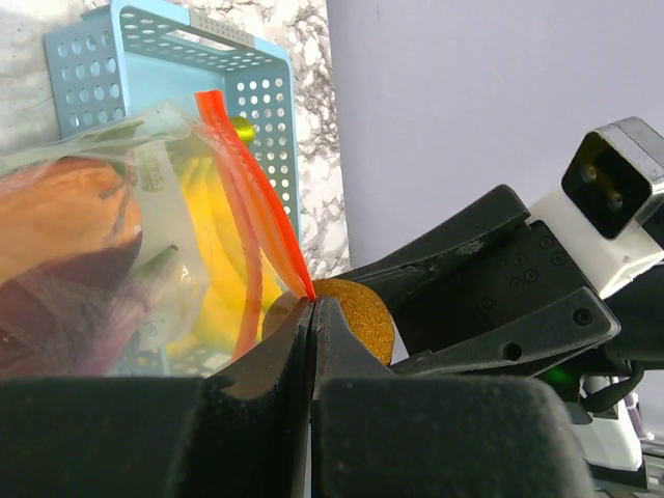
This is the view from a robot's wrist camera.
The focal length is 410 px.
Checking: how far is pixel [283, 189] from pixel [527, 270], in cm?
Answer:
roughly 28.8 cm
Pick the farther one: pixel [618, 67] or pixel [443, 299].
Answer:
pixel [618, 67]
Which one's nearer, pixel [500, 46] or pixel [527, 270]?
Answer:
pixel [527, 270]
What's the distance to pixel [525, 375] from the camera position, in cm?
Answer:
roughly 18.5 cm
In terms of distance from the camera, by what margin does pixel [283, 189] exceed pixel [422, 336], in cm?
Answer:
roughly 20.4 cm
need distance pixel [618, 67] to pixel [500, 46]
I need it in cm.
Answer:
roughly 16.7 cm
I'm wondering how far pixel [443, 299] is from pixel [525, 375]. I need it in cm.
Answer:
roughly 5.9 cm
